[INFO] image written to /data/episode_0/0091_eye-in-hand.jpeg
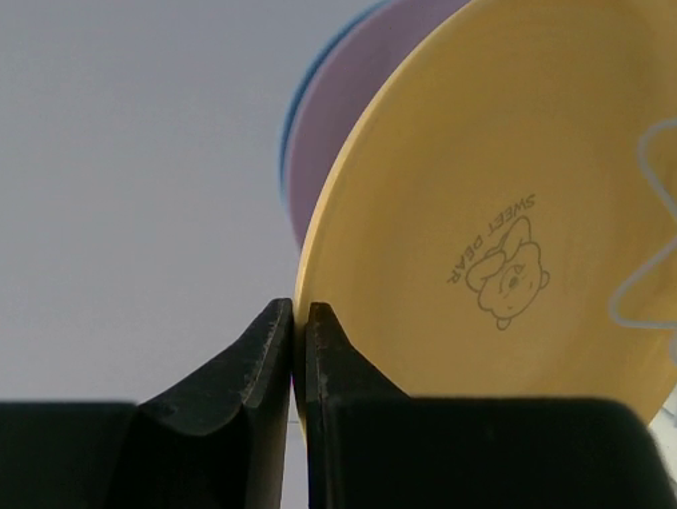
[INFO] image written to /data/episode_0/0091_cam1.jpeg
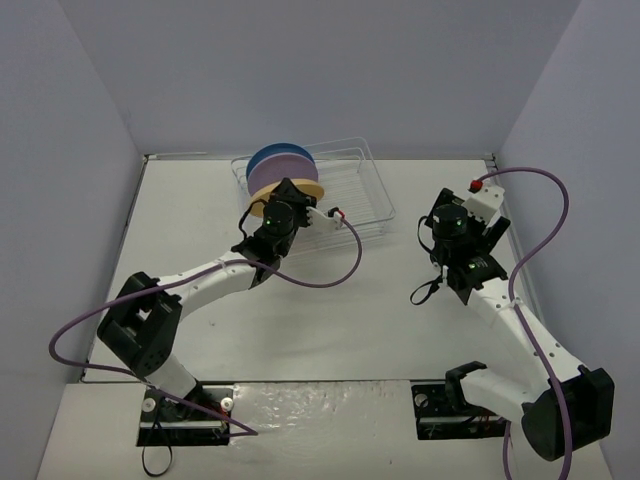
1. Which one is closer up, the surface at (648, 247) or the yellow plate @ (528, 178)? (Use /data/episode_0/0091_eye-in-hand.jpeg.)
The yellow plate @ (528, 178).
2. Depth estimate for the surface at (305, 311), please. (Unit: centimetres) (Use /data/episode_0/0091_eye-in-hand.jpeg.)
13.5 centimetres.
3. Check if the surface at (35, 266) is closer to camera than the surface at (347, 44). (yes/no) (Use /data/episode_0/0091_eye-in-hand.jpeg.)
No.
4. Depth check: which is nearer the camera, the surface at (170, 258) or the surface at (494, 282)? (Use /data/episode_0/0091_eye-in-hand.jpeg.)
The surface at (494, 282).
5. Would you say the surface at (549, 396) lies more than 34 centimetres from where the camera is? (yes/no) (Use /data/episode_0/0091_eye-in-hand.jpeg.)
No.
